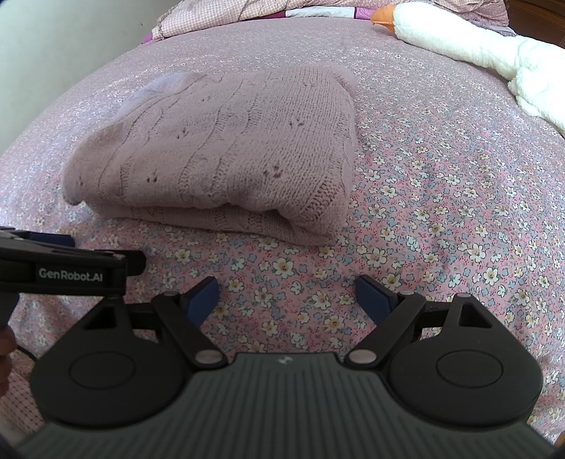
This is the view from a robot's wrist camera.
[request] The surface at (455, 112) — depth (cm)? Number only.
[reply] 25.4
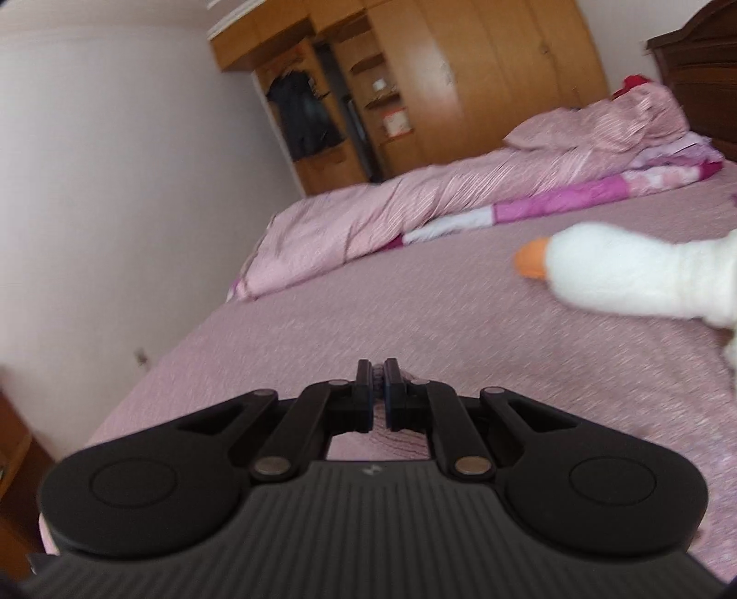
[request] The surface at (164, 61) — depth (cm)? Number only.
[reply] 200.2
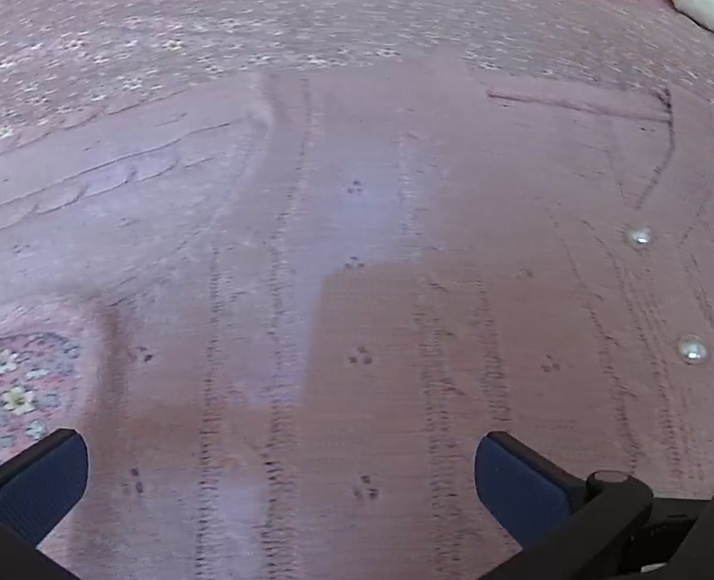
[request] The surface at (32, 55) — depth (cm)? Number only.
[reply] 37.7
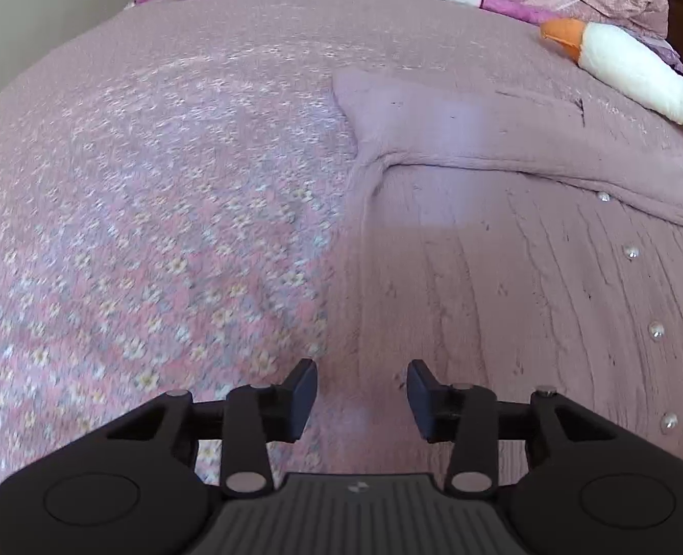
[request] The surface at (539, 426) — depth (cm)? Number only.
[reply] 7.7
